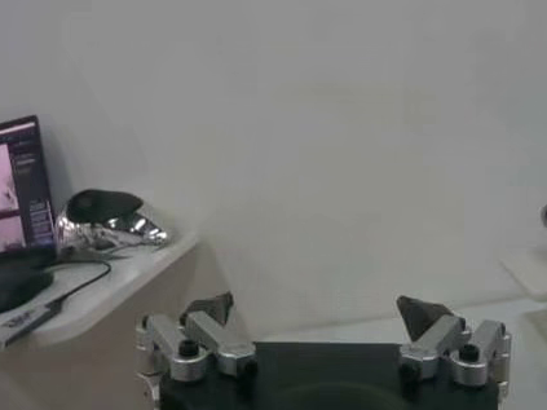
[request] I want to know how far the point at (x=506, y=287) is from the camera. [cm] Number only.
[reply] 66.4
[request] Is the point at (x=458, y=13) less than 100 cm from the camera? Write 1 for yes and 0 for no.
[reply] 1
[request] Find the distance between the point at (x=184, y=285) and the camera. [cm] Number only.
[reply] 78.9
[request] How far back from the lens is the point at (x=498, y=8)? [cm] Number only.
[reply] 59.8
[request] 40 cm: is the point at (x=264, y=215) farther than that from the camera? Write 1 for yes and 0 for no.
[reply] 1
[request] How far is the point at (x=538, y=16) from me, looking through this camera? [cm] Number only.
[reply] 58.8
